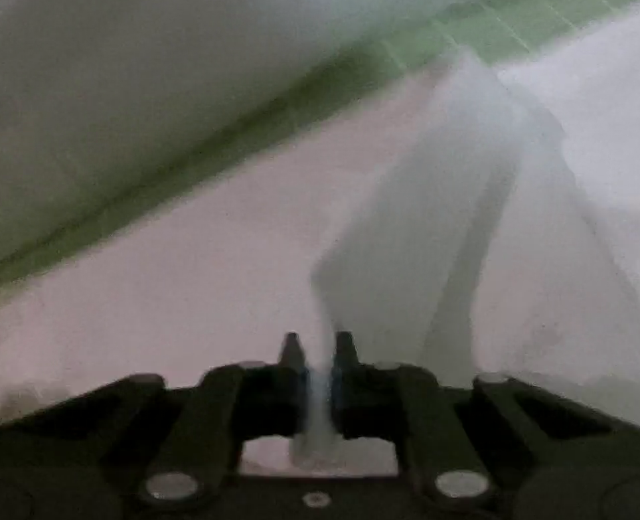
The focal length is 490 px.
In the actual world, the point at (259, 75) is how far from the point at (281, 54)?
roughly 1.9 cm
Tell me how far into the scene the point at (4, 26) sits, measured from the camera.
roughly 19.4 cm
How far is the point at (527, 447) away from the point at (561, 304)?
roughly 10.6 cm
